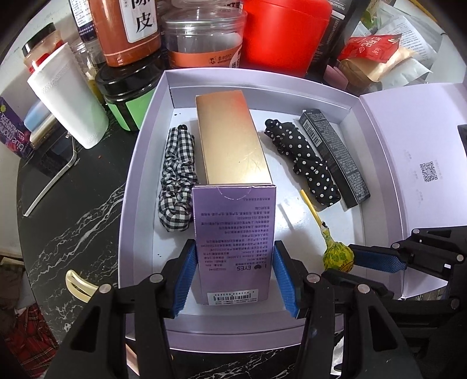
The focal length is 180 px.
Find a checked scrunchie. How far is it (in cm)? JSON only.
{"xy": [176, 177], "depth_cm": 13.5}
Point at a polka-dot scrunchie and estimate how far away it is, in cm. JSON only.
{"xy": [303, 163], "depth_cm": 15.0}
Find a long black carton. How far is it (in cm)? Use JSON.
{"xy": [332, 154], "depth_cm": 16.0}
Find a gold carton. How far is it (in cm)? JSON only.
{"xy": [230, 140], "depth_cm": 13.0}
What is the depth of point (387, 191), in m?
0.126
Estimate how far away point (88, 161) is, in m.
0.159
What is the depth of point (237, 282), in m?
0.113
